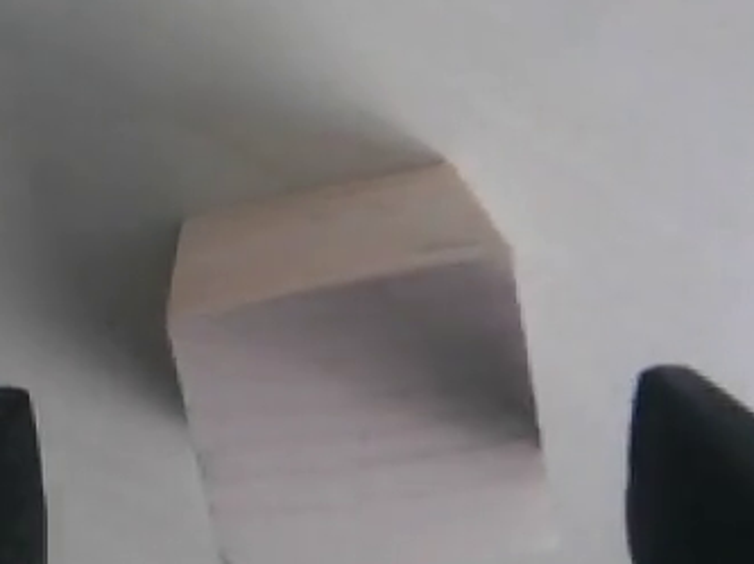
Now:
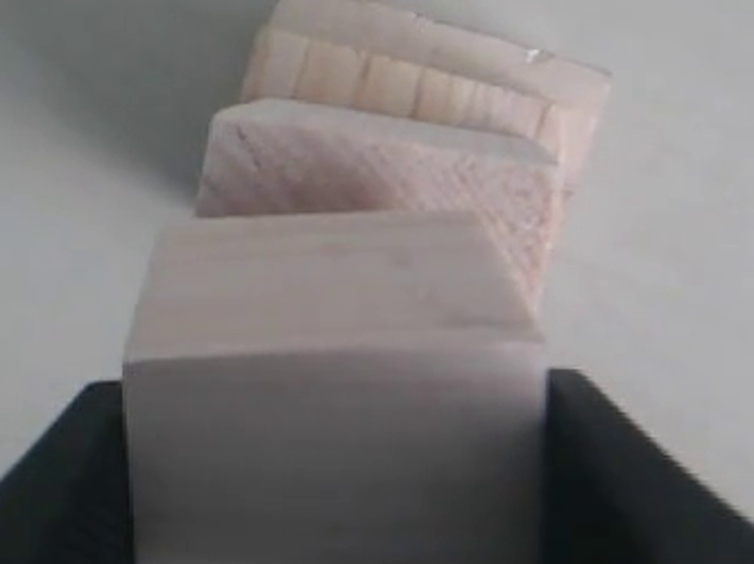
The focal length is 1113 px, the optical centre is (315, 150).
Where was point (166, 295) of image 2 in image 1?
moved
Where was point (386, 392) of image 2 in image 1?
moved
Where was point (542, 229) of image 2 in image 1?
moved
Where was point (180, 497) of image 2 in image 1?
moved
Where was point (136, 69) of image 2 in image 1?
out of view
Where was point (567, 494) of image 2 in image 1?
on the gripper
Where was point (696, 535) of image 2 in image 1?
on the gripper
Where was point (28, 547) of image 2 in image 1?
on the gripper
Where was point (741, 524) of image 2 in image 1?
on the gripper
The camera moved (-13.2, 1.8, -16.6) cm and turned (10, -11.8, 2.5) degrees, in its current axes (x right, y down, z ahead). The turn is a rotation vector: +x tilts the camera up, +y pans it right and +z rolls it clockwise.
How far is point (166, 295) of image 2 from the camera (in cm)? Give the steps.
In image 1: it moved, so can't triangulate
Estimated depth ≈ 11.9 cm
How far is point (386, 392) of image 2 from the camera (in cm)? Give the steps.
In image 1: it moved, so can't triangulate
Estimated depth ≈ 10.7 cm
